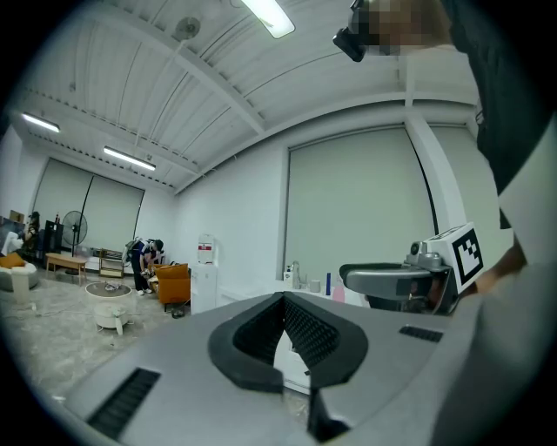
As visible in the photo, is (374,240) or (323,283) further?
(323,283)

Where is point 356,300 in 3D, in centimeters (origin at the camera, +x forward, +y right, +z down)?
(71.4, 49.7, 49.6)

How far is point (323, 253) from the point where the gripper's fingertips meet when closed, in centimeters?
120.3

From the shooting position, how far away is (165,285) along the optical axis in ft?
4.69

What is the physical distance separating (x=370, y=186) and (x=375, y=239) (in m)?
0.51

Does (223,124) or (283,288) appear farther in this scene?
(223,124)

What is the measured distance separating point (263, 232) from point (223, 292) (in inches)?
29.31

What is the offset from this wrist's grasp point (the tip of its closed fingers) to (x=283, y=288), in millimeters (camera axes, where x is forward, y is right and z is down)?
(983, 21, 521)

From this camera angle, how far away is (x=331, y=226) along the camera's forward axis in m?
1.23

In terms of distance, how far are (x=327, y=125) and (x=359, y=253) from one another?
145.5cm

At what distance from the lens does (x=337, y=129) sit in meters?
1.28

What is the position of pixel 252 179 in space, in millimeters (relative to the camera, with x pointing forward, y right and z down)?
(1727, -373, -618)

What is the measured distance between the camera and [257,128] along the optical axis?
1.48m

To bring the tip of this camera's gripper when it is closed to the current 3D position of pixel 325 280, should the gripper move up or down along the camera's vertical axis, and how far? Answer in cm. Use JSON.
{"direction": "down", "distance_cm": 48.6}

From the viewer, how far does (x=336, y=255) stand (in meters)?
1.15

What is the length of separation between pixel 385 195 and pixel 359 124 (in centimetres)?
89.0

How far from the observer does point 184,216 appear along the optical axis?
287.8cm

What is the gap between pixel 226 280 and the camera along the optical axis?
1.60 meters

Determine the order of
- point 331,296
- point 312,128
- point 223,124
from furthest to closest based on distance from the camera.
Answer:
point 223,124, point 312,128, point 331,296

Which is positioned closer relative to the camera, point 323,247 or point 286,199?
point 323,247

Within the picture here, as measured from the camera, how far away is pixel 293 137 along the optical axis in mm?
1505

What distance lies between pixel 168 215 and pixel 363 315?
15.471 ft

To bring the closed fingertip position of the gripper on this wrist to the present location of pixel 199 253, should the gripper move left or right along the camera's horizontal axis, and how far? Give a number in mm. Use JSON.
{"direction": "left", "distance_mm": 1134}

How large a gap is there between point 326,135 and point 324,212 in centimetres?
99.7

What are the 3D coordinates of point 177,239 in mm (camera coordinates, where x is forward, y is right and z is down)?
(2889, -2672, 416)

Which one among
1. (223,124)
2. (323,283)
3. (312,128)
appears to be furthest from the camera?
(223,124)

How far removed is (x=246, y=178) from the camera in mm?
1805
